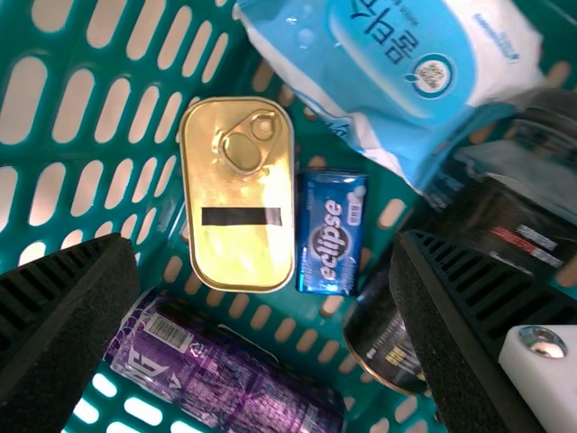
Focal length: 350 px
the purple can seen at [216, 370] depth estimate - 210 mm
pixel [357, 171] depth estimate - 205 mm
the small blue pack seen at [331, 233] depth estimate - 205 mm
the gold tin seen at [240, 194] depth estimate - 180 mm
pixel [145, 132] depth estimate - 157 mm
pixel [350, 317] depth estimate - 206 mm
